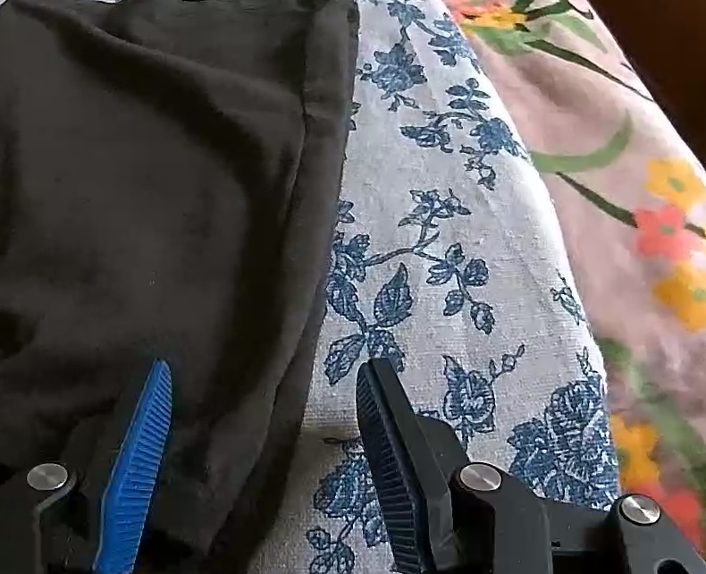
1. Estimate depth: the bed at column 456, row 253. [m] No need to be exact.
0.17m
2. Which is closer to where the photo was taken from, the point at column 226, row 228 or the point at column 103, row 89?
the point at column 226, row 228
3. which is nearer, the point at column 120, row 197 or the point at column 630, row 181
the point at column 120, row 197
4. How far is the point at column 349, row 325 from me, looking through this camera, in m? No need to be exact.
0.16m
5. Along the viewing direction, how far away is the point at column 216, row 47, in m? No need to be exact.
0.22m
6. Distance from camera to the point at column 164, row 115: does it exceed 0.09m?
yes
